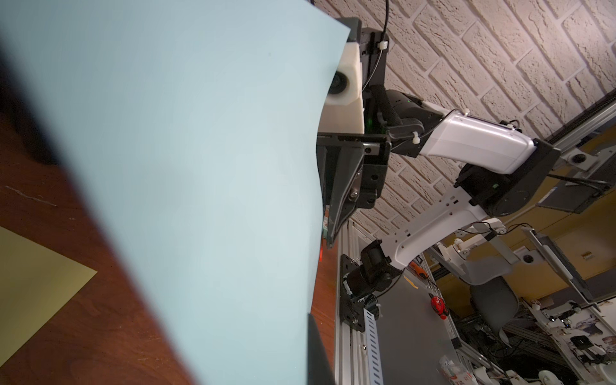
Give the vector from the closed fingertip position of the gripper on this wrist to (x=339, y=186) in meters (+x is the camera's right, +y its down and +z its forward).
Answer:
(0.031, -0.060, 0.095)

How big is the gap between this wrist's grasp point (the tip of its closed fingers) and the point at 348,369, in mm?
410

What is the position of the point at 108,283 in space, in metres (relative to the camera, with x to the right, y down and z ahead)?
(-0.247, 0.101, 0.273)

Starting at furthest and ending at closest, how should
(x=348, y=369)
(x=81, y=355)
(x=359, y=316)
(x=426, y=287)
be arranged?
(x=426, y=287)
(x=359, y=316)
(x=348, y=369)
(x=81, y=355)

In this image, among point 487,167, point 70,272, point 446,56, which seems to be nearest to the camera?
point 70,272

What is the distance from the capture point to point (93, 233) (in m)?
0.30

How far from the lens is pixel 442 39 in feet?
1.75

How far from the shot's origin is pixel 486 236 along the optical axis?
2.320 feet

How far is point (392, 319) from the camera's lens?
1.931 ft

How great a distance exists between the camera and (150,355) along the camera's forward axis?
0.26m

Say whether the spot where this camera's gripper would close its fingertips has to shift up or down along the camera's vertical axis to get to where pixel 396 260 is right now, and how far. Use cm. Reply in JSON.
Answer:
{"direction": "down", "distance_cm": 7.3}

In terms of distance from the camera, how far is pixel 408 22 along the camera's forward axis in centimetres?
52.8

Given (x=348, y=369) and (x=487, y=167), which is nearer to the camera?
(x=487, y=167)

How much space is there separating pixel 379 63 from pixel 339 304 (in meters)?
0.45

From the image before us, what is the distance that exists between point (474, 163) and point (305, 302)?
0.39 meters

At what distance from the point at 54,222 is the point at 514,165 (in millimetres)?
644

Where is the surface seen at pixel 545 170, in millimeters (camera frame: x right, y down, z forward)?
(353, -38, 314)

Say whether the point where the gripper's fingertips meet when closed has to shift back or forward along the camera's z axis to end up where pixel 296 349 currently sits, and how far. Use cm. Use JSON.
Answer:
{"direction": "back", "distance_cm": 2.5}

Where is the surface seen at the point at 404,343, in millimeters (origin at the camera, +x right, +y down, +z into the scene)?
(260, 349, 555)

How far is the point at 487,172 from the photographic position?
362 mm

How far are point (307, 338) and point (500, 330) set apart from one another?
6.270 feet

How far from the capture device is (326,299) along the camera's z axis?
1.597 ft

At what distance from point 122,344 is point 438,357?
28.89 inches

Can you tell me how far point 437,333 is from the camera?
68.6 cm

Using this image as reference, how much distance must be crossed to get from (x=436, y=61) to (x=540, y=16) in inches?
8.27

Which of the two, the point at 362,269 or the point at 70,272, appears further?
the point at 362,269

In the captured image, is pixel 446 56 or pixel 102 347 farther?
pixel 446 56
